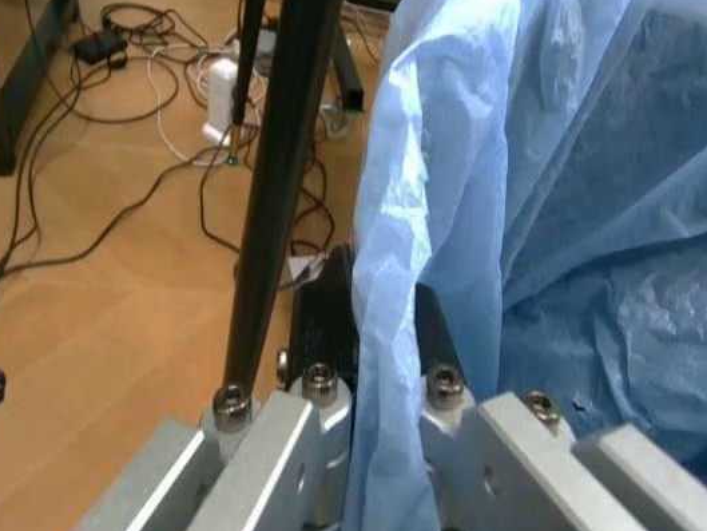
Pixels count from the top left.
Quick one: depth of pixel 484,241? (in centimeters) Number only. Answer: 15
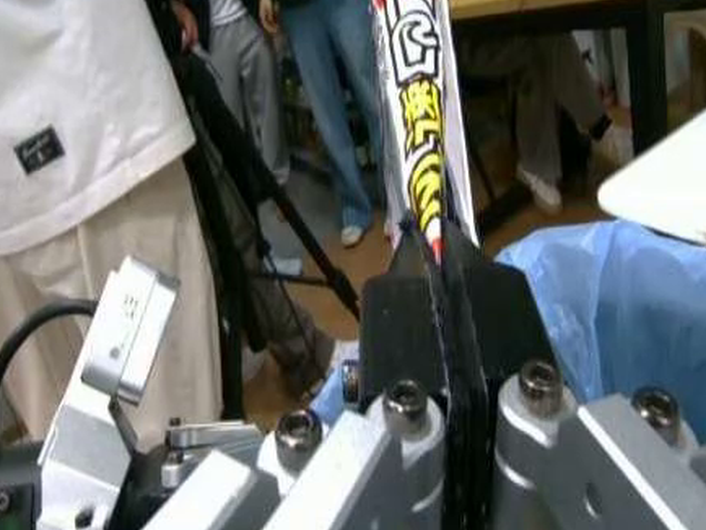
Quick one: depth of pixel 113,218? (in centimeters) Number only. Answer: 71
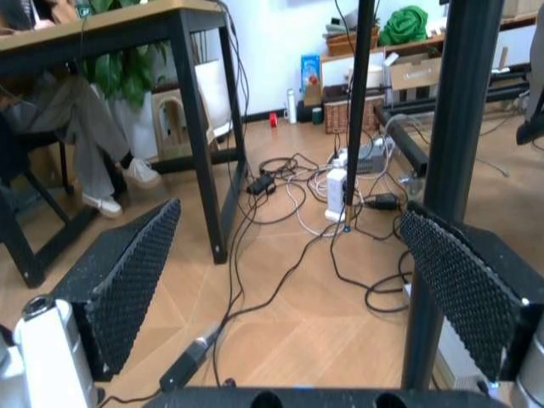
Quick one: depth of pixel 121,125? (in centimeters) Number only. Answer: 234
